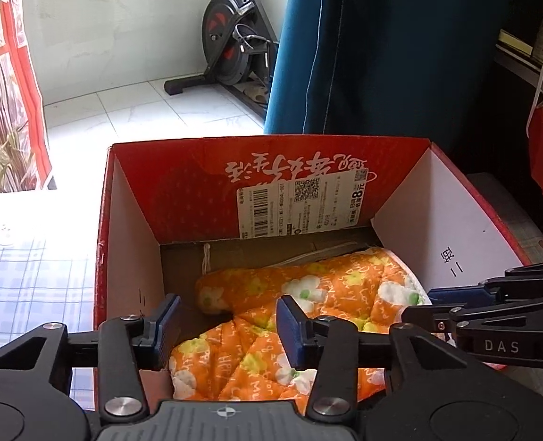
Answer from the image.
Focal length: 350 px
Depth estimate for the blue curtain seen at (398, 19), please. 361 millimeters.
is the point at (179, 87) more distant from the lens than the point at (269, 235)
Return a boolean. True
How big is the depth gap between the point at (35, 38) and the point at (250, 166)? 998 millimeters.
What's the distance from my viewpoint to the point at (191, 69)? 1898 millimeters.
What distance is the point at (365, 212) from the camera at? 375 millimeters.
